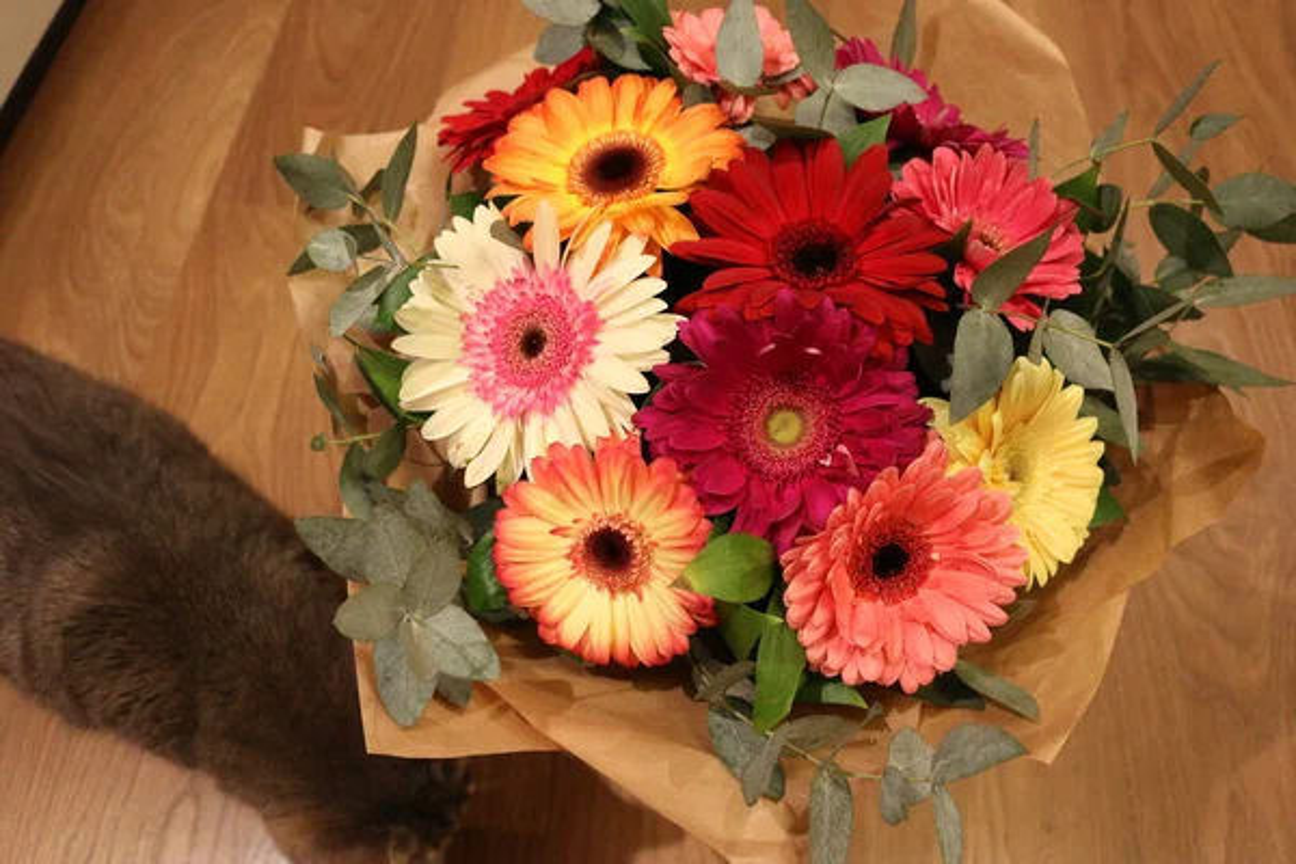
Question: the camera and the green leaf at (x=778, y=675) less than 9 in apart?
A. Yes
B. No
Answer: B

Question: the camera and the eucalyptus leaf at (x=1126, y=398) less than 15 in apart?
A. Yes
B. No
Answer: B

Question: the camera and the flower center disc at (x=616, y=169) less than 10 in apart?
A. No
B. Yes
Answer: A

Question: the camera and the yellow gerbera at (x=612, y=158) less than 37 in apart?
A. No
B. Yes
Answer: B

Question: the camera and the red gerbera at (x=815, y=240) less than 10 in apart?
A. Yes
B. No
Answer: B

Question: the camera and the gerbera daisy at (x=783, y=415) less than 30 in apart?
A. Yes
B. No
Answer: A

